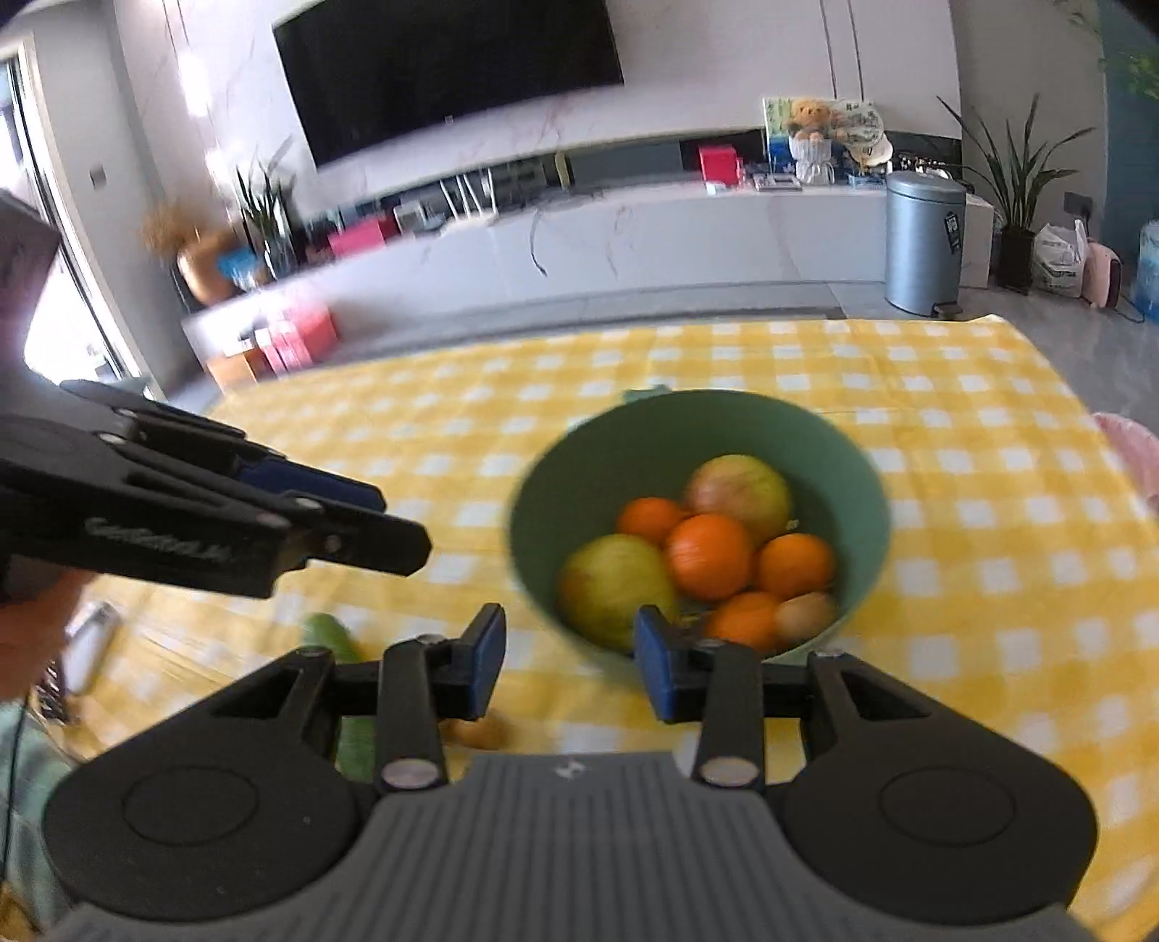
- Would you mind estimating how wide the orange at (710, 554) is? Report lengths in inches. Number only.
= 1.6
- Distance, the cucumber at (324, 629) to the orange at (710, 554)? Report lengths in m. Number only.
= 0.231
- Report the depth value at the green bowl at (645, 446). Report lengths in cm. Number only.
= 33.8
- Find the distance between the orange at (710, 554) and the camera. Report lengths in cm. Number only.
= 25.9
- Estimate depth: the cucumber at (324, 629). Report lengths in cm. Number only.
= 30.3
